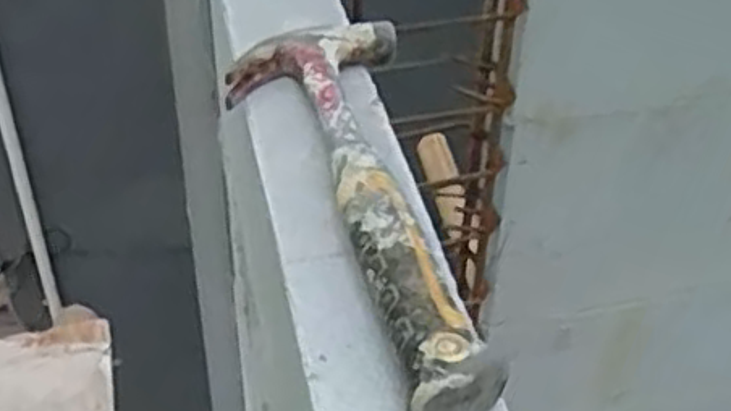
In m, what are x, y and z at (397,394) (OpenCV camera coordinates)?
(0.012, 0.073, 0.372)

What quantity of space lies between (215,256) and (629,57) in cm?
48.6

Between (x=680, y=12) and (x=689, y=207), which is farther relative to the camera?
(x=689, y=207)

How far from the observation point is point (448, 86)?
3.366ft

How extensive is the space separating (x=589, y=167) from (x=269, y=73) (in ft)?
2.091

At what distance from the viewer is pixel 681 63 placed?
103.0 centimetres

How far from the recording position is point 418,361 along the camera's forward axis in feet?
1.158

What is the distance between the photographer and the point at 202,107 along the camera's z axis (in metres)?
0.884

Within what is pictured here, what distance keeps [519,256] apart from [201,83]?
0.492 meters

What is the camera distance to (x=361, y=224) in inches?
16.51

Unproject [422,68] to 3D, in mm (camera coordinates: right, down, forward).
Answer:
(63, -150, 1056)

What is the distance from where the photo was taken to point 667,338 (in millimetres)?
1345

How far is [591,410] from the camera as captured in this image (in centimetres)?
137.7

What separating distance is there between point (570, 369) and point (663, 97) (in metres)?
0.429

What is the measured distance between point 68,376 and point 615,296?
2.676ft

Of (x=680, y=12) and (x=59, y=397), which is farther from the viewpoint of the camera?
(x=59, y=397)

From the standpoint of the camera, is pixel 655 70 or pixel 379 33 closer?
pixel 379 33

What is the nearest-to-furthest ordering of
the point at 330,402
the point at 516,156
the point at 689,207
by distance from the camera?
the point at 330,402 < the point at 516,156 < the point at 689,207

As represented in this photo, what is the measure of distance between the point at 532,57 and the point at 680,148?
23.4 centimetres

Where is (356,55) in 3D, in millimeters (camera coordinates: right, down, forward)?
(-5, -87, 557)

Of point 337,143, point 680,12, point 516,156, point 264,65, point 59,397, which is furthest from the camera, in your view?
point 59,397

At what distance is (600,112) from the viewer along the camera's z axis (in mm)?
1054

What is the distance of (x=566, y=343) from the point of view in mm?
1275
